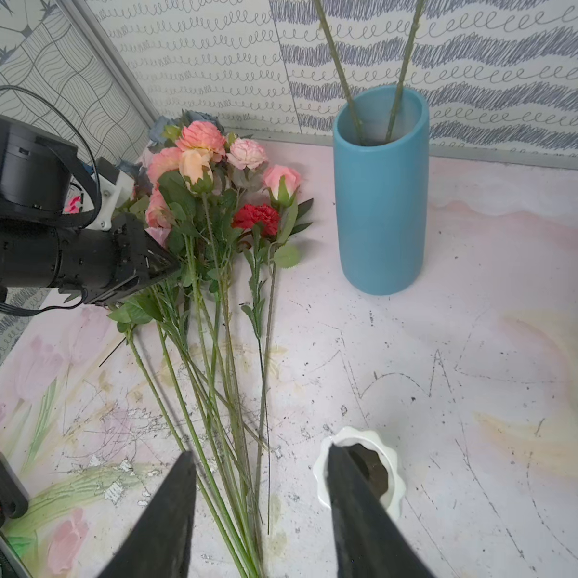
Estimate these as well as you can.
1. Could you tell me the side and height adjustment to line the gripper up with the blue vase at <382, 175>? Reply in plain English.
4 inches right and 2 inches up, then it's aligned.
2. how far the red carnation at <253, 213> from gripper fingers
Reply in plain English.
Close to 15 inches.
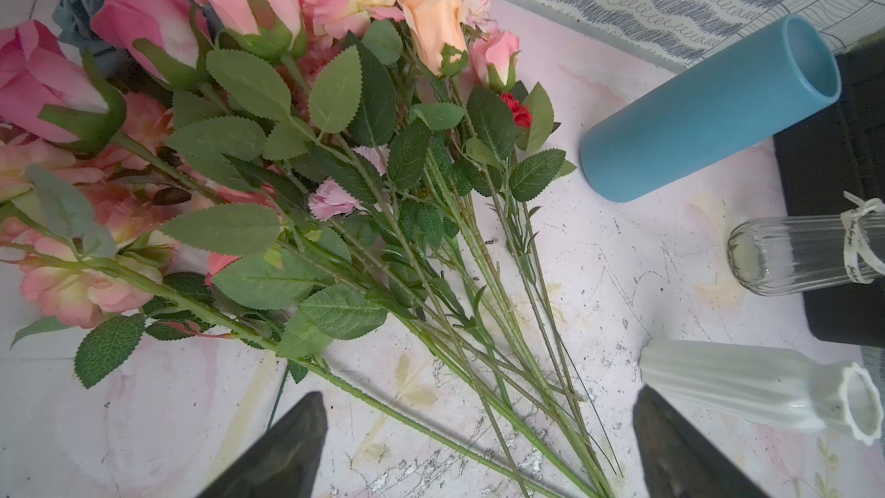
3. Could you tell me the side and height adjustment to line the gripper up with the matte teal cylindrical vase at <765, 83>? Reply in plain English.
8 inches right and 2 inches up, then it's aligned.
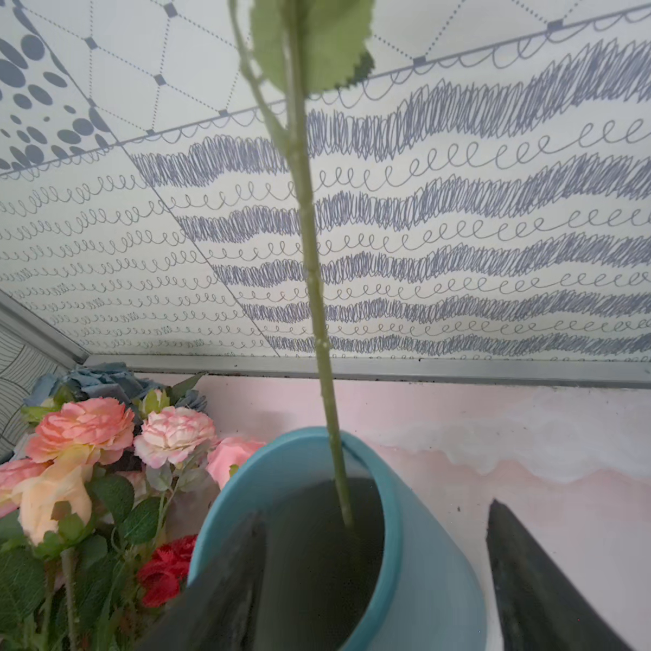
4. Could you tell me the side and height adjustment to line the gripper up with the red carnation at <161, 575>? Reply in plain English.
6 inches left and 8 inches down, then it's aligned.
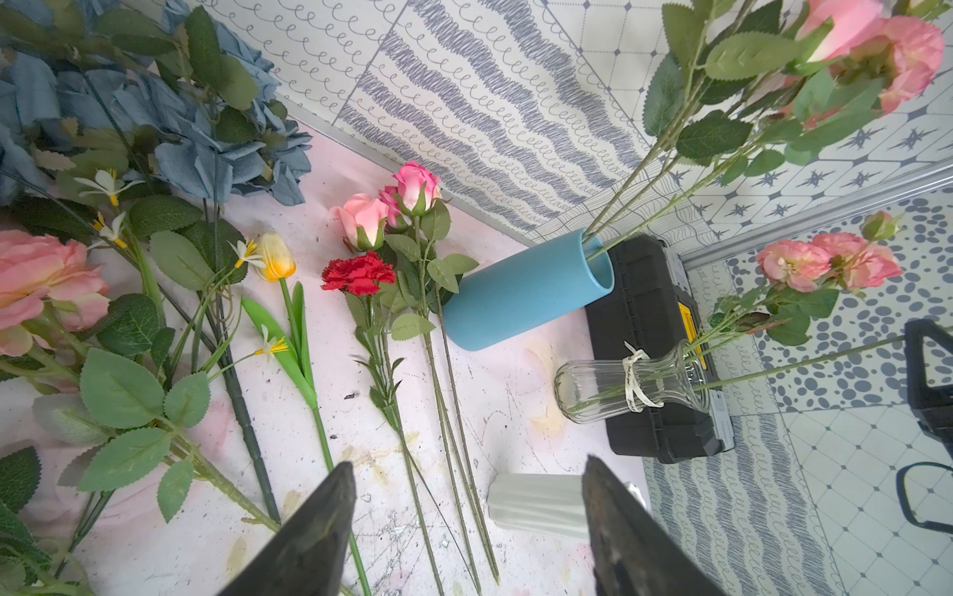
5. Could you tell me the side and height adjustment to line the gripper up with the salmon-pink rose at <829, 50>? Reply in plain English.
11 inches right and 5 inches up, then it's aligned.
